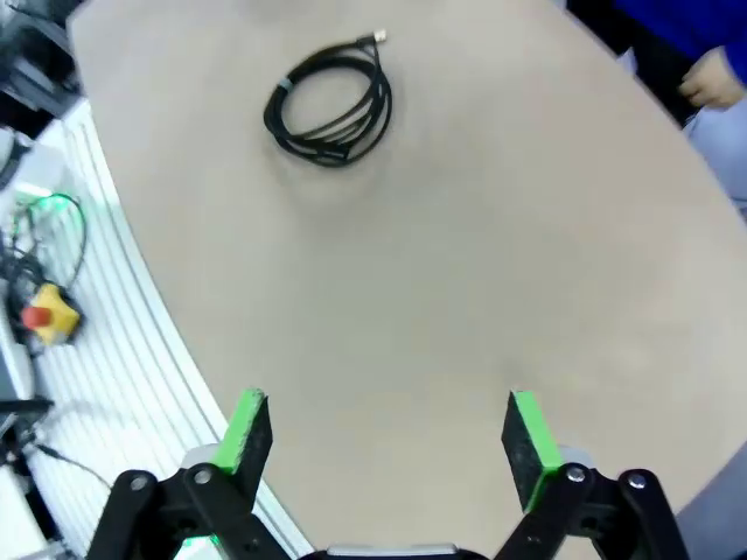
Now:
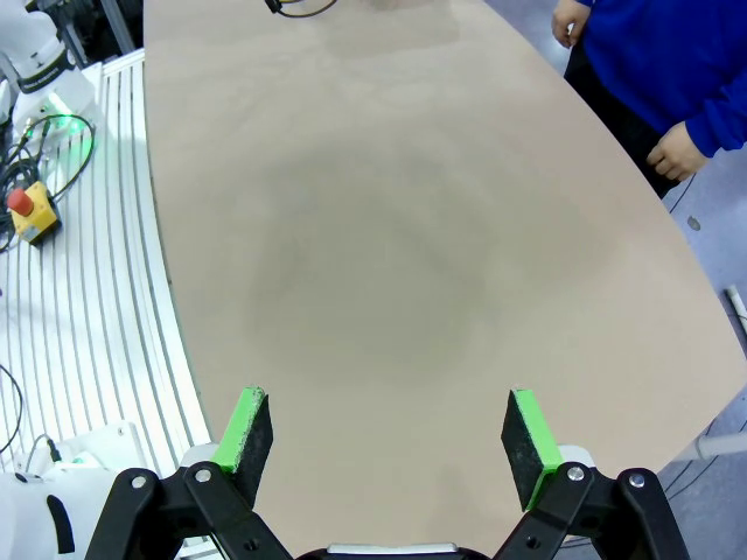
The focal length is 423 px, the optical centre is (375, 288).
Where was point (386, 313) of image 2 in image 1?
[437, 396]
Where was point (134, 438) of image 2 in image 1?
hidden
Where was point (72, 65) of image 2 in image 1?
[29, 147]
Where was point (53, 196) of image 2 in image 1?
[66, 289]
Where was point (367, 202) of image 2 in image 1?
[389, 271]
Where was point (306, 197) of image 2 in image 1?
[322, 280]
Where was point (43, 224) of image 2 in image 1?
[67, 325]
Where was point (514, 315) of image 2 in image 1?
[567, 367]
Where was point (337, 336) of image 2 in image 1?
[393, 430]
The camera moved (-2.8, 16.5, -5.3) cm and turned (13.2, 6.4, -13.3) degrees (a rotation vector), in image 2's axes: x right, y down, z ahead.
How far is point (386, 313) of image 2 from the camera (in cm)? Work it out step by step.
Match in image 1: (437, 396)
Lens distortion: small
Corrected for the turn = (437, 396) rotated by (-13.2, -6.4, 13.3) degrees = (352, 514)
Shift in y = 514 - 313 = 201 px
Pixels from centre = 514 - 288 = 226 px
Depth = (focal length · move down - pixels from centre · move ahead) / shift = (423 · 16.5 - 226 · (-5.3)) / 201 = (6979.5 - (-1197.8)) / 201 = 8177.3 / 201 = 40.7 cm
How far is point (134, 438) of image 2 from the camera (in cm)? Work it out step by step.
Match in image 1: hidden, so can't triangulate
Depth ≈ 46.3 cm
